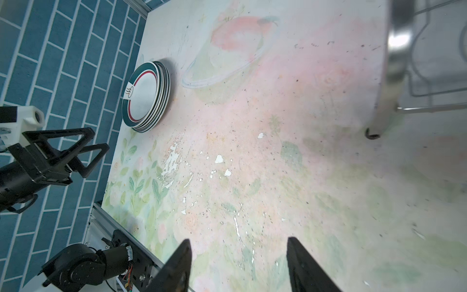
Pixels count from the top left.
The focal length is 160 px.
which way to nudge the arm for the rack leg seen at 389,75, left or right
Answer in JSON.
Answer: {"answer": "right"}
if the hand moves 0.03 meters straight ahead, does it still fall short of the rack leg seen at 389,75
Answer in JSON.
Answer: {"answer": true}
